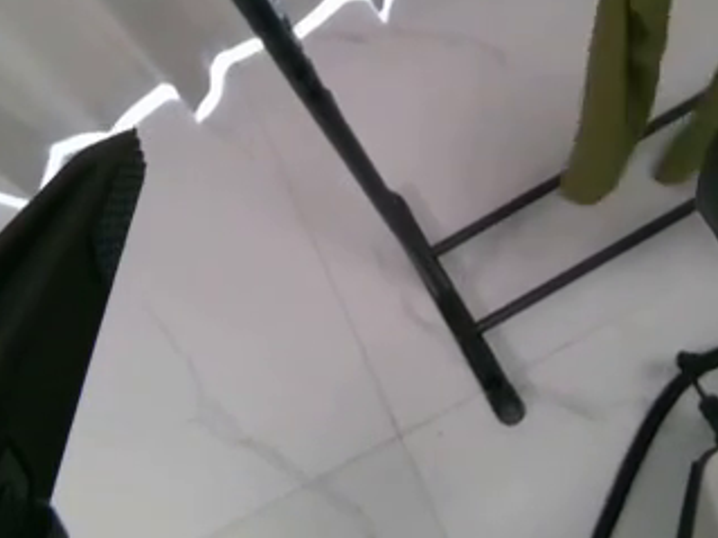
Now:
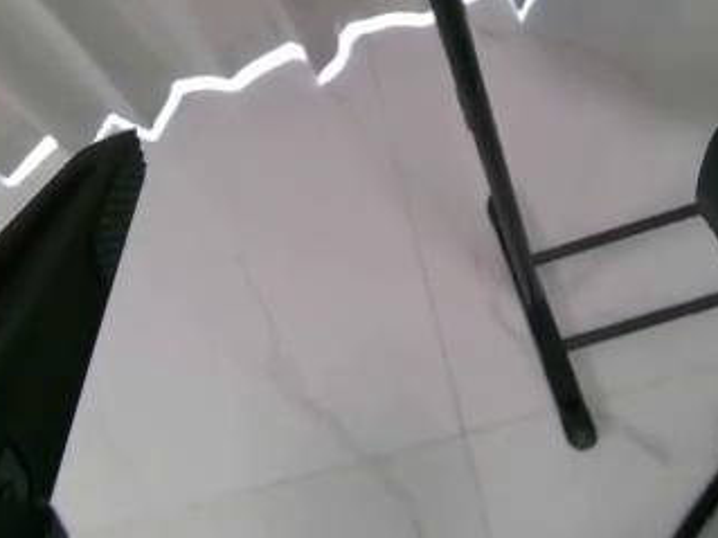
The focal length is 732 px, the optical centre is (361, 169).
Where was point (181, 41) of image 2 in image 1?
[48, 106]
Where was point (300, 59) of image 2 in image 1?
[175, 99]
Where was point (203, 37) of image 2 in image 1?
[71, 97]
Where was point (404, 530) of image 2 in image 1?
out of view
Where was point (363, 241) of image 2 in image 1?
[269, 268]
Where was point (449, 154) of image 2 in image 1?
[337, 165]
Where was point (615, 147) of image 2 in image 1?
[492, 127]
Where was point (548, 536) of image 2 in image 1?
[497, 517]
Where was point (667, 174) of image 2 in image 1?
[537, 146]
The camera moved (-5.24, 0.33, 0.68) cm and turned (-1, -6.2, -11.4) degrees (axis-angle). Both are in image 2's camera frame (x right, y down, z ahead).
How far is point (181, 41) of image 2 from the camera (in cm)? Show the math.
Same point in image 1: (48, 106)
Lens distortion: small
Without the rotation = (48, 106) rotated by (1, 6.2, 11.4) degrees = (156, 45)
Parallax in x = 156 - 181 = -25 px
Pixels from centre = 156 - 361 = -205 px
Depth = (focal length × move right - pixels from centre × move ahead) / parallax = (732 × (-5.24) - (-205) × 0.68) / (-25) = (-3835.68 - (-139.4)) / (-25) = -3696.28 / (-25) = 147.9 cm
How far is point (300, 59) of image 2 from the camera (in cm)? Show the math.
Same point in image 1: (175, 99)
Lens distortion: small
Without the rotation = (175, 99) rotated by (1, 6.2, 11.4) degrees = (275, 61)
Parallax in x = 275 - 300 = -25 px
Pixels from centre = 275 - 361 = -86 px
Depth = (focal length × move right - pixels from centre × move ahead) / parallax = (732 × (-5.24) - (-86) × 0.68) / (-25) = (-3835.68 - (-58.48)) / (-25) = -3777.2 / (-25) = 151.1 cm
